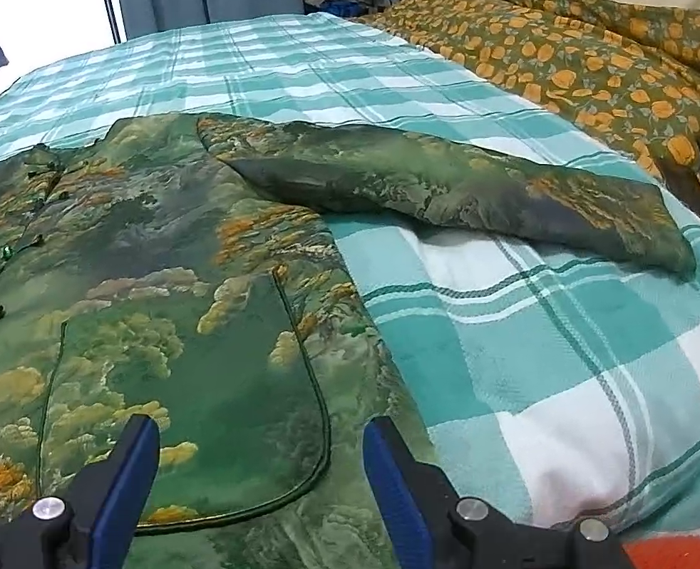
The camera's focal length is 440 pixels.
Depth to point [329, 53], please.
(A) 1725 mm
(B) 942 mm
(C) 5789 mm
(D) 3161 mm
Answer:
B
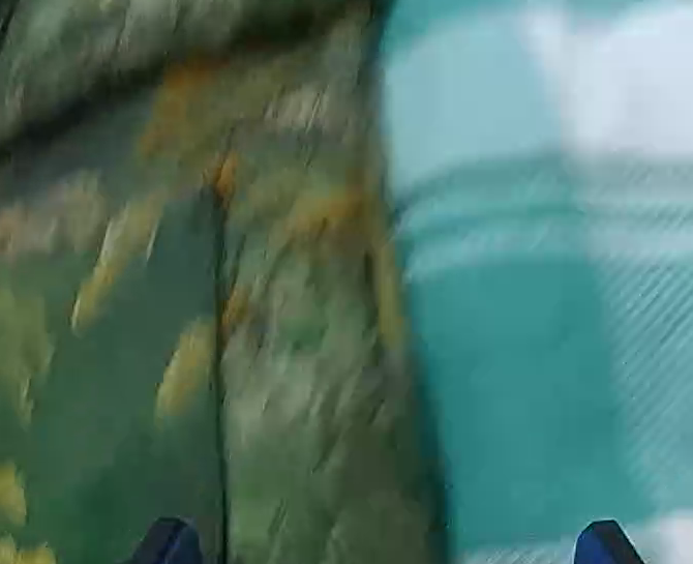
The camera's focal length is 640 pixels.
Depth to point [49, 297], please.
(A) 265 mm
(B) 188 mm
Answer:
B
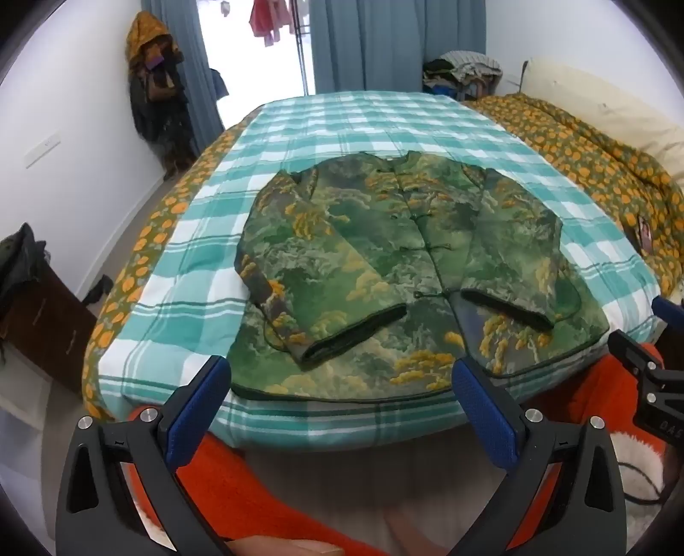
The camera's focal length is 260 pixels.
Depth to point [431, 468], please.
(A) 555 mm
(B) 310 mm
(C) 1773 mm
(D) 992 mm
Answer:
A
